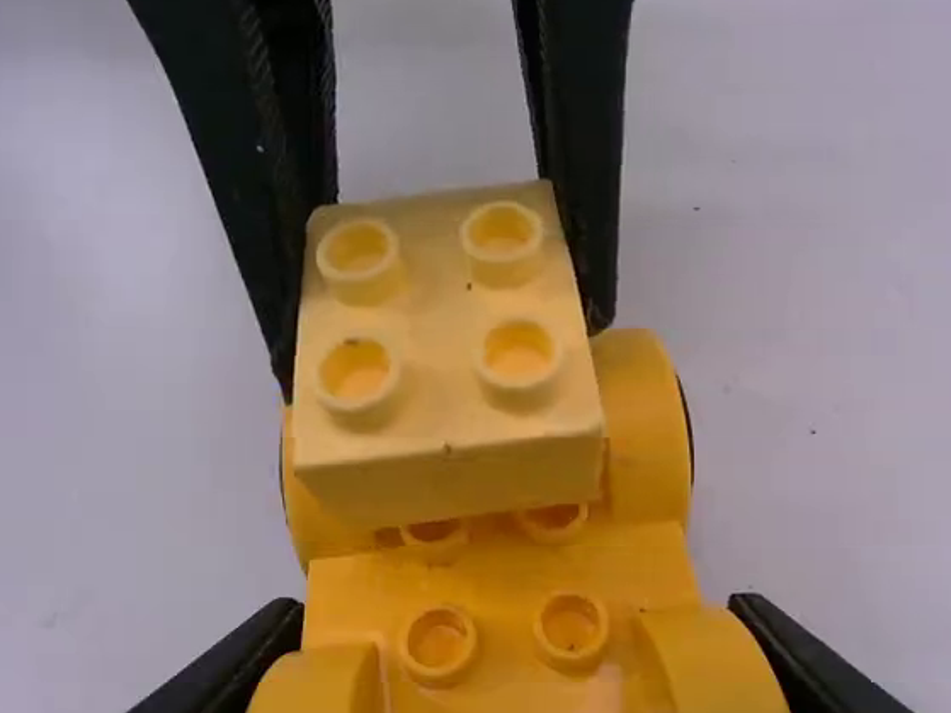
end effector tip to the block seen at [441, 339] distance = 4.6 cm
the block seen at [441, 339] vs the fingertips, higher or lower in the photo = higher
